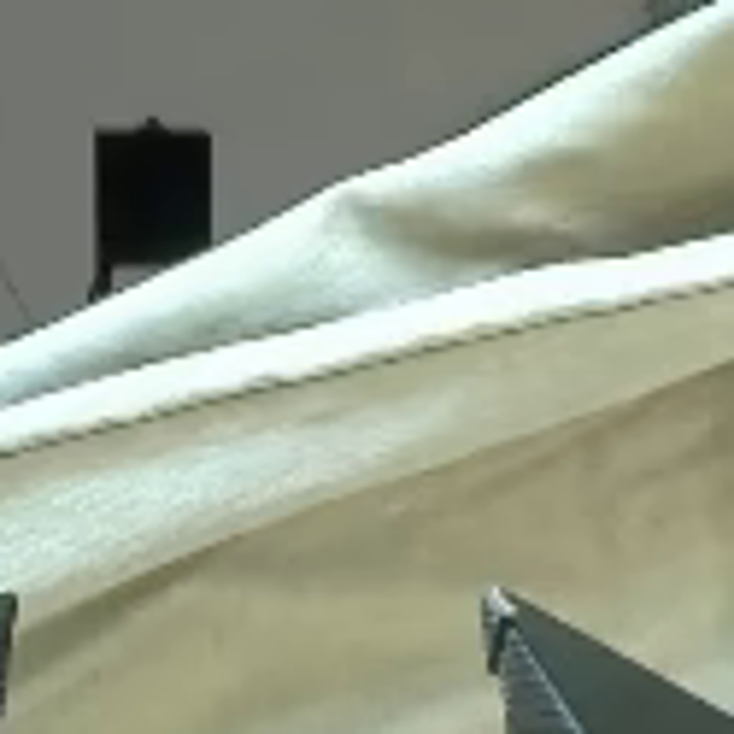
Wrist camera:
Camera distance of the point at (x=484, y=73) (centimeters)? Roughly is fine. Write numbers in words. twenty-seven centimetres
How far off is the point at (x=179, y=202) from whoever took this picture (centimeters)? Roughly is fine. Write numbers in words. twenty-six centimetres
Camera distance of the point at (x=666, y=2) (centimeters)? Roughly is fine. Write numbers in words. twenty-seven centimetres
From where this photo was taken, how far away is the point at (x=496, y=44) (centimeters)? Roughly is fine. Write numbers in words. twenty-seven centimetres
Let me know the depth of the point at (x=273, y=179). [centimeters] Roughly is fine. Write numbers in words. twenty-six centimetres
